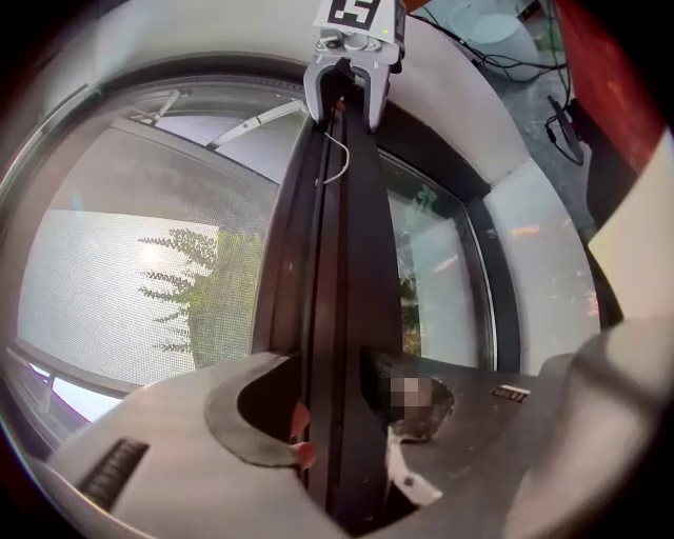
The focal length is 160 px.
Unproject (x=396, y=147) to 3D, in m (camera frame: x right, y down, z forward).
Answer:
(0.187, -0.372, 0.398)

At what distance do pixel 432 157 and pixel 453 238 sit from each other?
35.7cm

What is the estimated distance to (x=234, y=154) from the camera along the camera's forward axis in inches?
15.17

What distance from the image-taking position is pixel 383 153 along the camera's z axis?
0.42m

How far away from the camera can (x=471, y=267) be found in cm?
52.5

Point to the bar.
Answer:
(343,263)

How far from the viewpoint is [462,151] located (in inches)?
14.09

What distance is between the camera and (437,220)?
0.62m

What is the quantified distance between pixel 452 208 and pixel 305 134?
2.308 ft

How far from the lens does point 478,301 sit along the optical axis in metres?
0.48

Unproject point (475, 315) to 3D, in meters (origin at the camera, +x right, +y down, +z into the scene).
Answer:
(0.537, 0.173, 0.483)

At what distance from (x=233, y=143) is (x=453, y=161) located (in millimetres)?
701

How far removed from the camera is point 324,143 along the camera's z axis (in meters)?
0.16

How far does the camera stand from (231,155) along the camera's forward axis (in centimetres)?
38.5

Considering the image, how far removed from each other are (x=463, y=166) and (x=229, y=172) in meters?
0.79
